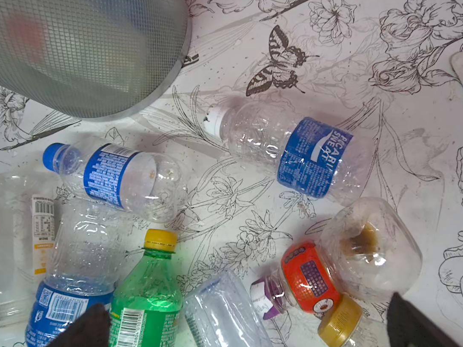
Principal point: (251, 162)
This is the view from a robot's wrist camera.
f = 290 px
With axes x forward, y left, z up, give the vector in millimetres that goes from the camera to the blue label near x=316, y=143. [246, -59, 11]
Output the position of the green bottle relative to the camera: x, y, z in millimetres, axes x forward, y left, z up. [243, 86, -117]
